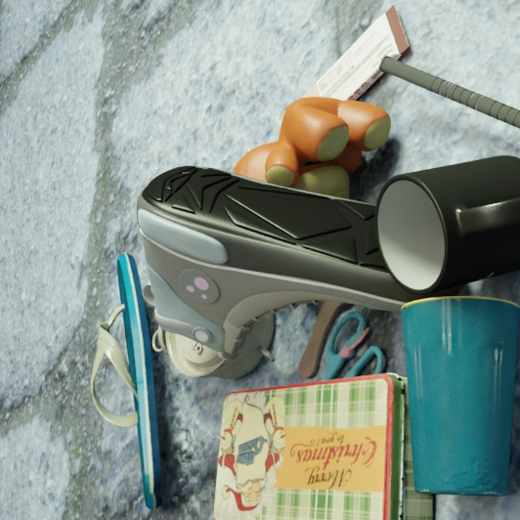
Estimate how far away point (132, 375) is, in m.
0.890
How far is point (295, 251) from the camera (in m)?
0.658
